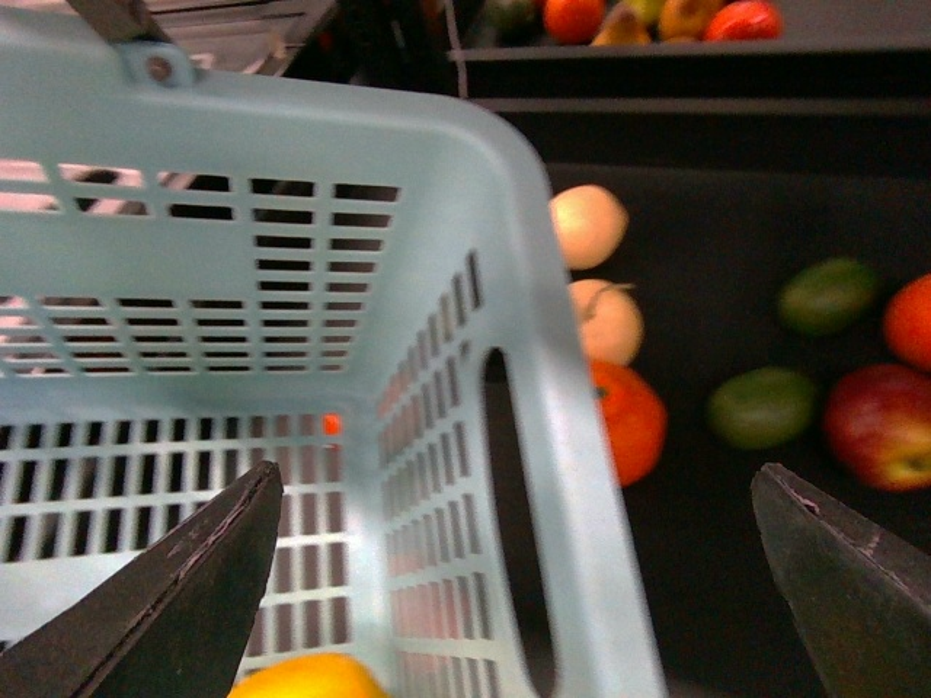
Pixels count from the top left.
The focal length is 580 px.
Operator: Give a pixel on a loose orange fruit, and its distance along the optical axis in mm.
Robot: (626, 422), 395 mm
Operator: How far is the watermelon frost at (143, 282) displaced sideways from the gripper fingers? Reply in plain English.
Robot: No watermelon frost in view, so I can't say.
Operator: Find a pale blue slotted plastic basket. Give the pixel, then the depth in mm.
Robot: (560, 378), 169 mm
